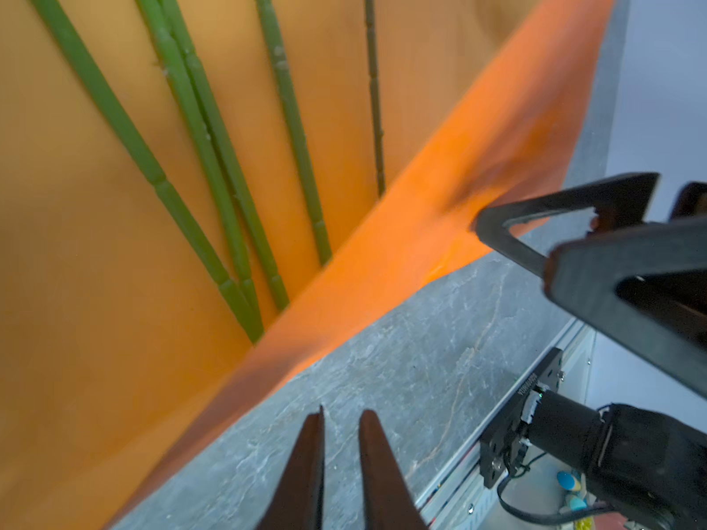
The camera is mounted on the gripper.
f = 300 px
> Can you measure the surface at (391,319) to the surface at (108,186)?
Approximately 0.146 meters
> How far off is the surface at (12,509) from whoever took this picture?
Approximately 0.082 meters
> What is the true 3D distance from the surface at (64,329) to the surface at (375,64)?
Approximately 0.153 meters
> please estimate depth for the surface at (108,186)
Approximately 0.083 meters
> Work out how far the surface at (375,64) is from the camera's viewpoint.
Approximately 0.139 meters
> I want to know how far the surface at (12,509) is from the surface at (618,425).
Approximately 0.421 meters
> the depth at the surface at (64,329)?
Approximately 0.082 meters
> I need to know: is the surface at (391,319) nearer the camera than the surface at (618,425) is? Answer yes or no.
Yes
